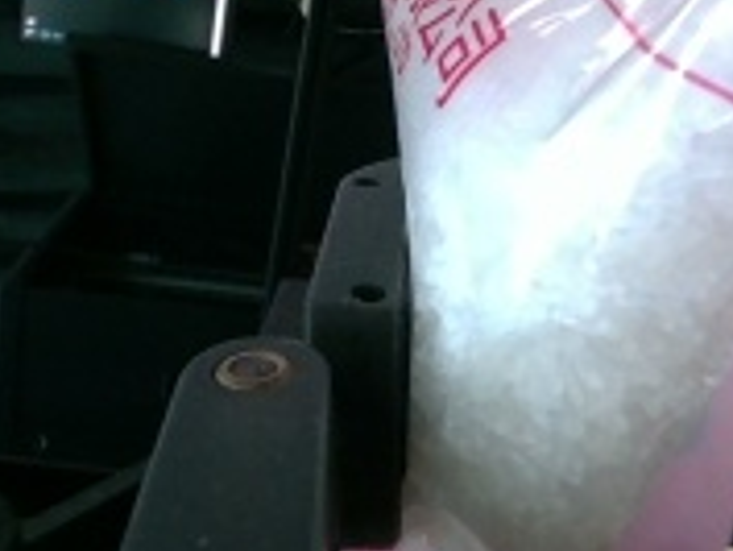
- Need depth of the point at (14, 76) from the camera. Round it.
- I'd say 85 inches.
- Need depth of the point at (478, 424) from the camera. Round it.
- I'd say 3 inches.
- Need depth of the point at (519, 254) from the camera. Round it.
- I'd say 3 inches.
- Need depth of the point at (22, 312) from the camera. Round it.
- I'd say 69 inches.
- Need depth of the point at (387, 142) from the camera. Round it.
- I'd say 69 inches.
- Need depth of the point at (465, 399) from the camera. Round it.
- I'd say 3 inches.
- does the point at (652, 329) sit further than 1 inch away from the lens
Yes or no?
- Yes
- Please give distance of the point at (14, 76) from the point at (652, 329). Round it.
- They're about 90 inches apart.
